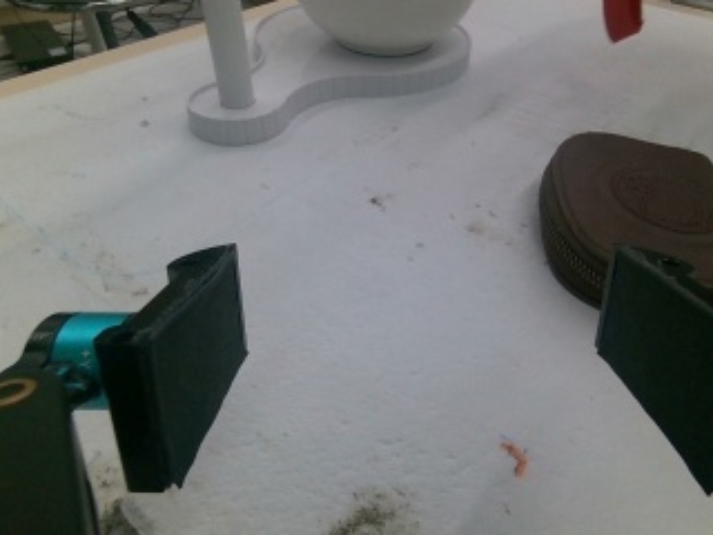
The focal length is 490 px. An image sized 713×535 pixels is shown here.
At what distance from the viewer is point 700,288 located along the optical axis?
80 mm

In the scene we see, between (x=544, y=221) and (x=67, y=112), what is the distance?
287 mm

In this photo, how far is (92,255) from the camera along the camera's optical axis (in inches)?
8.33

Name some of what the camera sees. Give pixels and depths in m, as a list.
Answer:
- pouch (662, 219): 0.193 m

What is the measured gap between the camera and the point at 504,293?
0.20m

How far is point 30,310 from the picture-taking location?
0.619 feet

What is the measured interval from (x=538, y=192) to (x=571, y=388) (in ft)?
0.40

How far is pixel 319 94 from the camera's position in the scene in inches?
12.51

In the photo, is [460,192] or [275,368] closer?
[275,368]

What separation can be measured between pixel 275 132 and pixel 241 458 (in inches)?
7.71

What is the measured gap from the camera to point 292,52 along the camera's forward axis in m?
0.35

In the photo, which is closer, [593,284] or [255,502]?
[255,502]

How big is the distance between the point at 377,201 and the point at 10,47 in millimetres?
2179

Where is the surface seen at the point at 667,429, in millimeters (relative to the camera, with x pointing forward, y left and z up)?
(82, -55, -28)

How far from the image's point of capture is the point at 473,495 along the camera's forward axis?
0.14m

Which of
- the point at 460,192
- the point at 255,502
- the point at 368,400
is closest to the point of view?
the point at 255,502

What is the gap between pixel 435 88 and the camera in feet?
1.12

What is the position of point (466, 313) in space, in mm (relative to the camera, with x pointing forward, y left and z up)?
(192, -44, -18)
